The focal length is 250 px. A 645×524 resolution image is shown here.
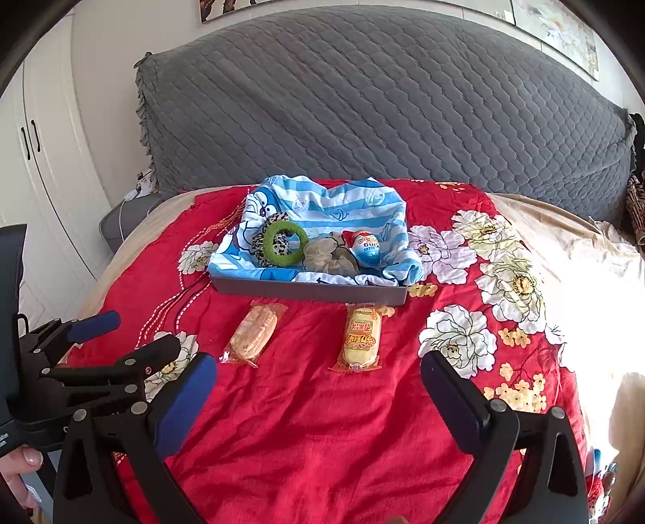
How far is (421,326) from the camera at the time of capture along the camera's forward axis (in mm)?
285

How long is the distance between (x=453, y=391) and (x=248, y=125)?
2.590 feet

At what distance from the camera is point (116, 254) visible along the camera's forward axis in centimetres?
53.1

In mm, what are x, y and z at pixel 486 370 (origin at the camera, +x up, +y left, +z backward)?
(-121, -191, -220)

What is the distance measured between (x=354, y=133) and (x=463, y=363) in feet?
2.056

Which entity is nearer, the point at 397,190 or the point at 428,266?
the point at 428,266

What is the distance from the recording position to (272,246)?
1.284 feet

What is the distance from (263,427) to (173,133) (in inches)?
35.25

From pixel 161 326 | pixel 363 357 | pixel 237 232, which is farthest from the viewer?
pixel 237 232

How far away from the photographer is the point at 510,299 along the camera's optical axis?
28.2 cm

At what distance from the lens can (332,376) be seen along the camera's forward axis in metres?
0.258

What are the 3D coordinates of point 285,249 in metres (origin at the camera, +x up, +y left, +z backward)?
(0.022, 0.063, -0.415)

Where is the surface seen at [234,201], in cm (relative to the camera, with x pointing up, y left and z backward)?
(16.2, 22.8, -60.6)

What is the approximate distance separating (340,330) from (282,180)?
12.94 inches

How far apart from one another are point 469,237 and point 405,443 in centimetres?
36.6

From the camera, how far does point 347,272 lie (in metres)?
0.344

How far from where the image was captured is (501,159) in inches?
22.58

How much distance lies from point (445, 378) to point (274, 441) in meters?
0.204

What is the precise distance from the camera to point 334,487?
163 millimetres

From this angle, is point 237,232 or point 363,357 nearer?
point 363,357

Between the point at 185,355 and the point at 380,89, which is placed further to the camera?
the point at 380,89

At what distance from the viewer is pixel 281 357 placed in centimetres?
28.8

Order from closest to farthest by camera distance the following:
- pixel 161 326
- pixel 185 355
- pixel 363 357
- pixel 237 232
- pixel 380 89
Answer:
pixel 363 357 → pixel 185 355 → pixel 161 326 → pixel 237 232 → pixel 380 89
